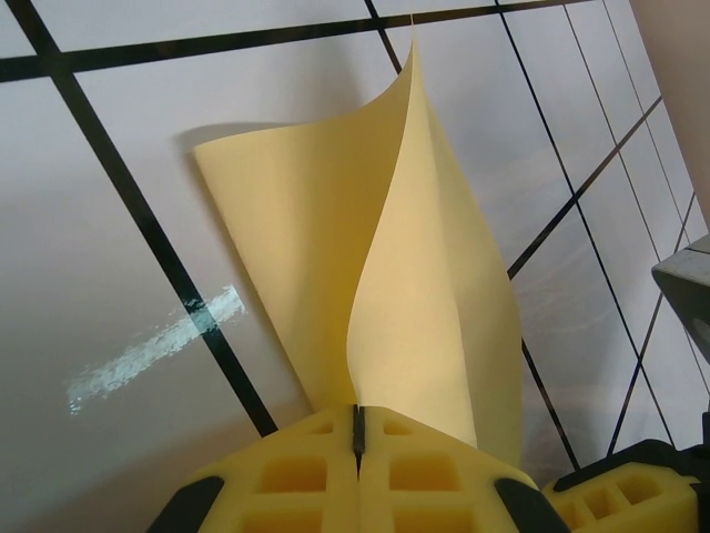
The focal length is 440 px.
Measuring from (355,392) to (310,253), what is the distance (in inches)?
1.29

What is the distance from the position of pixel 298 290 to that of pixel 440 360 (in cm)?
4.1

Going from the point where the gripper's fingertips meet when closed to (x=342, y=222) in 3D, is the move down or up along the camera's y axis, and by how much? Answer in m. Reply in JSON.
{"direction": "up", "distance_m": 0.045}

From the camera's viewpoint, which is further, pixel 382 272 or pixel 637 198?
pixel 637 198

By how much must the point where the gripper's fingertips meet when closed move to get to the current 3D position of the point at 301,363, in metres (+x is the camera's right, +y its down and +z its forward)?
(-0.013, -0.013, 0.004)

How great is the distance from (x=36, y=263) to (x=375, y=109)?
0.083 m

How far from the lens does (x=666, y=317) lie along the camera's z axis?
290 mm

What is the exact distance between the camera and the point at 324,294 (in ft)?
0.331

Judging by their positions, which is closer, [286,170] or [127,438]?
[127,438]

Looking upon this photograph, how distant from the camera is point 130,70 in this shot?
3.43 inches

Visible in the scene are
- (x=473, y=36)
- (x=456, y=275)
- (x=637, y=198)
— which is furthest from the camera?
(x=637, y=198)

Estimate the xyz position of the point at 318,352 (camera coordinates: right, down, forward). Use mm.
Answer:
(-8, 19, 99)

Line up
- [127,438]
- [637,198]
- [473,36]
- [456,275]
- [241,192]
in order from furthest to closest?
[637,198], [473,36], [456,275], [241,192], [127,438]

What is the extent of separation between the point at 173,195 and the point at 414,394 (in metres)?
0.070

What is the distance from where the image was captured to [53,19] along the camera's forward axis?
8.0 centimetres

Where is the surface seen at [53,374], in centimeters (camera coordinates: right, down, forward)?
(-4.8, 1.7, 7.0)

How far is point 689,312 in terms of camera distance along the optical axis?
0.118m

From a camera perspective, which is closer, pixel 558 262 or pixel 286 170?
pixel 286 170

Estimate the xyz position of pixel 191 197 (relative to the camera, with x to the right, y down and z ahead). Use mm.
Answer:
(-33, -15, 91)

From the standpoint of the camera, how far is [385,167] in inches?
4.32

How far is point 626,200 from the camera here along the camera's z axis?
0.282 metres

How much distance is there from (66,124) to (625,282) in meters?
0.273

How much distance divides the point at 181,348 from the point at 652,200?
359 mm

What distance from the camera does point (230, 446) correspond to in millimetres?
86

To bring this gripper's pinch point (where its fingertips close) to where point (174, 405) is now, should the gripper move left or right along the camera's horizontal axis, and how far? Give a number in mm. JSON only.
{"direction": "left", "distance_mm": 34}

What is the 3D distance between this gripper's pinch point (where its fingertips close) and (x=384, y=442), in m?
0.020

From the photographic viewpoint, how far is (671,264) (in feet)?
0.378
